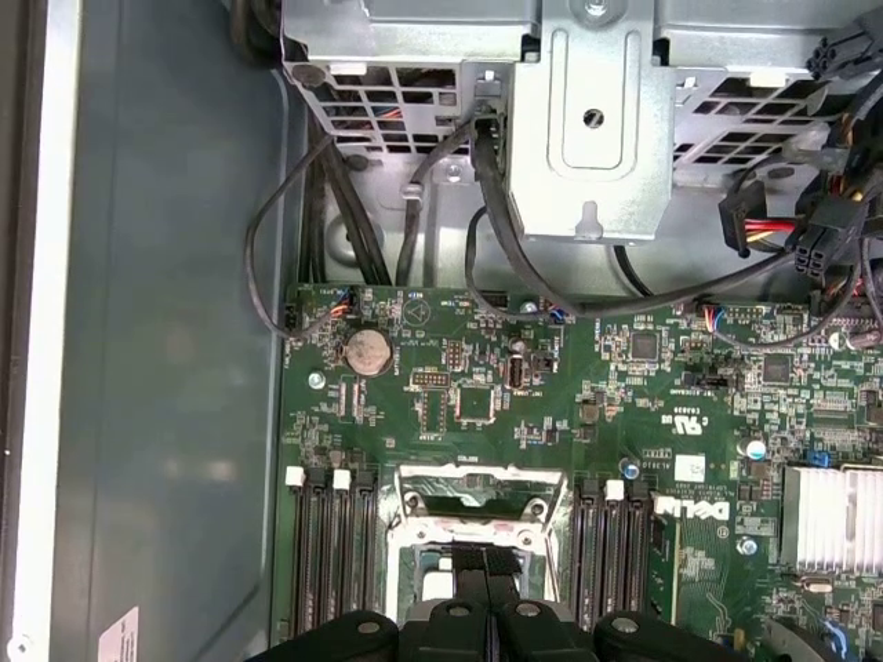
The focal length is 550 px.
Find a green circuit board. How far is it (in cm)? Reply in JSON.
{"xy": [599, 400], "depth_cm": 24.2}
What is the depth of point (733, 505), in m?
0.240
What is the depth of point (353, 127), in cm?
22.5
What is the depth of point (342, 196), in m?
0.255
